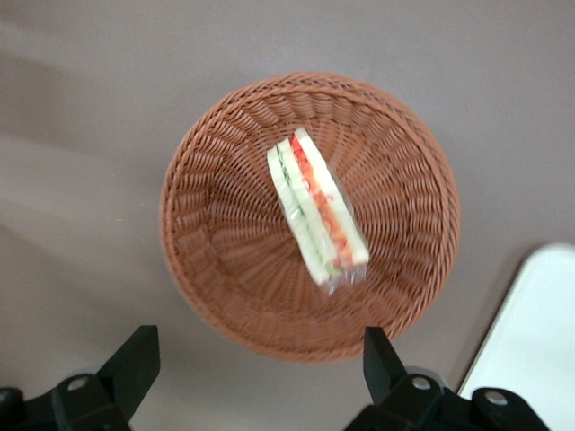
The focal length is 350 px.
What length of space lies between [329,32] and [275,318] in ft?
1.016

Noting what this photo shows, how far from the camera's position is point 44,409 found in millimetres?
99

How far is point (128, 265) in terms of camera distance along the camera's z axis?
1.385ft

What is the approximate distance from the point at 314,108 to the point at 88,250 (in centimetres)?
31.6

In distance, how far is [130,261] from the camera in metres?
0.421

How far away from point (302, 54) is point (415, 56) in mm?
114

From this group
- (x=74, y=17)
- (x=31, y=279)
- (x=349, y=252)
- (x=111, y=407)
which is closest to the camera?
(x=111, y=407)

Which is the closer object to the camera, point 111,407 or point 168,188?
point 111,407

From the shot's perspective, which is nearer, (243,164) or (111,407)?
(111,407)

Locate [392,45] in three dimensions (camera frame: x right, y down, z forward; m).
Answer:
(0.102, -0.175, 0.346)

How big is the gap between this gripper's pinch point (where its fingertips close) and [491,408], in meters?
0.097

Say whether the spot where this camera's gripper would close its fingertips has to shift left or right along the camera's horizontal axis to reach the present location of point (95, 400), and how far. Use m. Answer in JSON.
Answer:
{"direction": "left", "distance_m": 0.042}

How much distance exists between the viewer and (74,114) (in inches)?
15.15

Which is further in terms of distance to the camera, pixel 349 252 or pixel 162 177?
pixel 162 177

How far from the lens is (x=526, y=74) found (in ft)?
1.128

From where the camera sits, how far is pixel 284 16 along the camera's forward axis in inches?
13.67

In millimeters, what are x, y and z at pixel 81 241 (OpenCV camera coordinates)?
(-253, 25, 419)

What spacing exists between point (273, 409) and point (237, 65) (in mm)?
420

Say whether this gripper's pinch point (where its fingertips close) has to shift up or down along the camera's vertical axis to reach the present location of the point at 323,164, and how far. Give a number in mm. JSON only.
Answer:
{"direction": "up", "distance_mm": 101}

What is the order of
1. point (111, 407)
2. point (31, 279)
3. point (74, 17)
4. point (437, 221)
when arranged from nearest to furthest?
point (111, 407) < point (437, 221) < point (74, 17) < point (31, 279)

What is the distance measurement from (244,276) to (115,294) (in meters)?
0.171

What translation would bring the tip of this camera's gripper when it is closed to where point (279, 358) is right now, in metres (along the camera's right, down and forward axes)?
(0.001, 0.097, 0.212)

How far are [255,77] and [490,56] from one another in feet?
0.774

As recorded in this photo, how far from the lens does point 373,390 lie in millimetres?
130

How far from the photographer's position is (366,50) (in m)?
0.349

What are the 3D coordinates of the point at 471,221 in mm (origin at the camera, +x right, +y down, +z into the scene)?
(199, 1, 381)

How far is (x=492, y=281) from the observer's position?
39.4 cm
